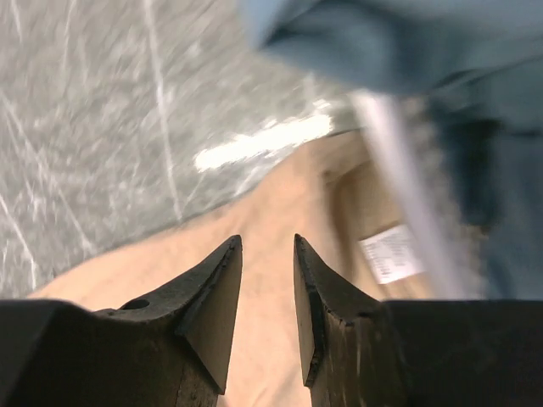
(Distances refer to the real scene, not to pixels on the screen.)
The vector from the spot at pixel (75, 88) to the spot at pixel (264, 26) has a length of eleven inches.
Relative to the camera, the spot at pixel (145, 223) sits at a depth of eleven inches.
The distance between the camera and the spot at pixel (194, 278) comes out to four inches.
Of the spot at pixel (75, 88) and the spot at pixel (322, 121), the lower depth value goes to the spot at pixel (322, 121).
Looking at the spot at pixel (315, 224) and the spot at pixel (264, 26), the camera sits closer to the spot at pixel (264, 26).
